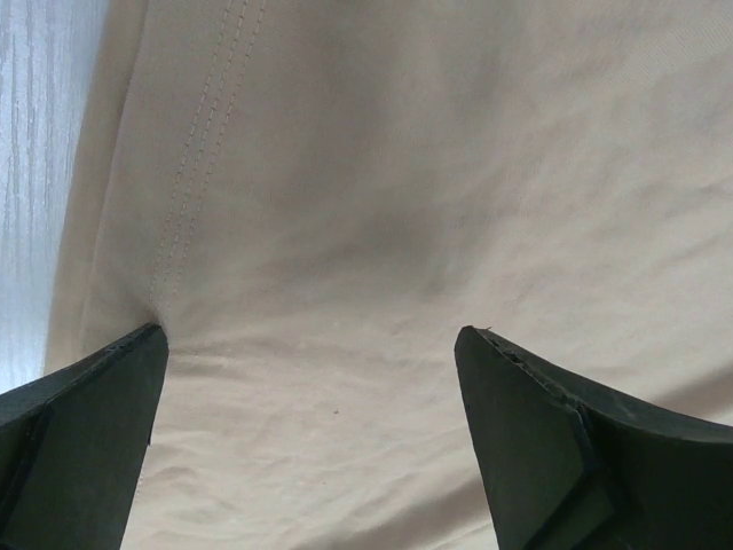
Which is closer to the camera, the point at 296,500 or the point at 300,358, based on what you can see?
the point at 300,358

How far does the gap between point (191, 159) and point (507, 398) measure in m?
0.094

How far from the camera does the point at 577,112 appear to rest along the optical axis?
142mm

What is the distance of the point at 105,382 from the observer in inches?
3.94

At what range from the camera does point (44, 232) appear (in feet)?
0.396

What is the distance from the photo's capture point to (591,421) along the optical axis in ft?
0.266

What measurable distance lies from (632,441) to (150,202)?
115 mm

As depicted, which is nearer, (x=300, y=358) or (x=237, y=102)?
(x=237, y=102)

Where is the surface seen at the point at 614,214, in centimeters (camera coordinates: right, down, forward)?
(8.0, -1.9, 16.6)

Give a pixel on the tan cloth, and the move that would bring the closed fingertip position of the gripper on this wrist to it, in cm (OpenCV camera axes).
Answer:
(393, 206), offset (2.3, -3.8, -0.5)

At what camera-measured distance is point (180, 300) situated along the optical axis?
0.467 ft

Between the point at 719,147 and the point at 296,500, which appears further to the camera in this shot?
the point at 296,500

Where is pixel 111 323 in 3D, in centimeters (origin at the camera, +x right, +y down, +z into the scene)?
(-7.6, 1.4, 14.1)

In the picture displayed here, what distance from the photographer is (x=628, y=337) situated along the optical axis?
0.204 m

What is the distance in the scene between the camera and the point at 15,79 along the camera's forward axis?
10.1 centimetres

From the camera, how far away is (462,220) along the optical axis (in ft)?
0.499

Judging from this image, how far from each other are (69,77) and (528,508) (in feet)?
0.441

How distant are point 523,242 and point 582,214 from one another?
0.020 meters
